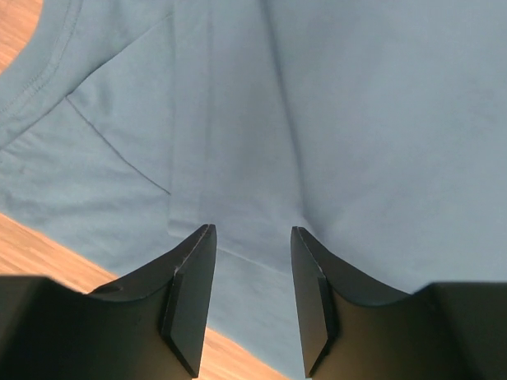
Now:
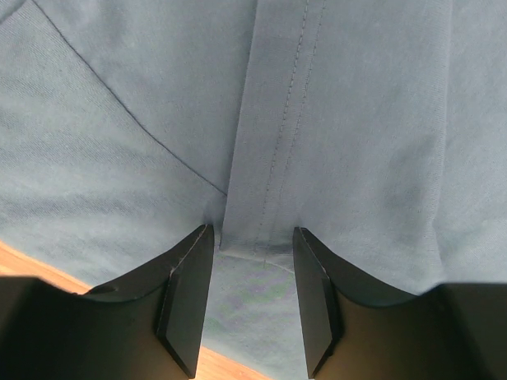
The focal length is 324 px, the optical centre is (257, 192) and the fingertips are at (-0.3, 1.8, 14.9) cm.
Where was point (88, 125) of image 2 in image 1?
[93, 159]
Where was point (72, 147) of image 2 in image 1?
[85, 172]
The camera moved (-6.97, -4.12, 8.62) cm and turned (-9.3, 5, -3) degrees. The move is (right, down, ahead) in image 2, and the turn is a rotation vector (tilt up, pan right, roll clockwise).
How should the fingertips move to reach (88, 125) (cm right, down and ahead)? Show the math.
In image 1: (93, 159)
Lens distortion: small
Without the rotation = (93, 159) rotated by (9.3, -5, 3) degrees = (53, 91)
Disparity in x = 53 - 88 = -35 px
Pixels from centre = 53 - 257 = -204 px
Depth = (focal length · move right - pixels from centre · move ahead) / disparity = (324 · (-6.97) - (-204) · 8.62) / (-35) = (-2258.28 - (-1758.48)) / (-35) = -499.8 / (-35) = 14.3 cm
Right of the camera = (x - centre x) · depth / focal length = (88 - 257) · 14.3 / 324 = -7.5 cm
Down from the camera = (y - centre y) · depth / focal length = (125 - 192) · 14.3 / 324 = -3.0 cm
From the fingertips = (right, down, depth) - fingertips = (-7.5, -3.0, 14.3) - (-0.3, 1.8, 14.9) = (-7.2, -4.8, -0.6) cm
Between the fingers? no
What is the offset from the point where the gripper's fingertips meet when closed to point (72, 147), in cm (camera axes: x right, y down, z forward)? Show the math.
In image 1: (85, 172)
Lens distortion: small
Without the rotation = (85, 172) rotated by (9.3, -5, 3) degrees = (44, 105)
Disparity in y = 105 - 147 = -42 px
Pixels from centre = 105 - 192 = -87 px
Depth = (focal length · move down - pixels from centre · move ahead) / disparity = (324 · (-4.12) - (-87) · 8.62) / (-42) = (-1334.88 - (-749.94)) / (-42) = -584.94 / (-42) = 13.9 cm
Right of the camera = (x - centre x) · depth / focal length = (72 - 257) · 13.9 / 324 = -7.9 cm
Down from the camera = (y - centre y) · depth / focal length = (147 - 192) · 13.9 / 324 = -1.9 cm
From the fingertips = (right, down, depth) - fingertips = (-7.9, -1.9, 13.9) - (-0.3, 1.8, 14.9) = (-7.6, -3.7, -1.0) cm
Between the fingers? no
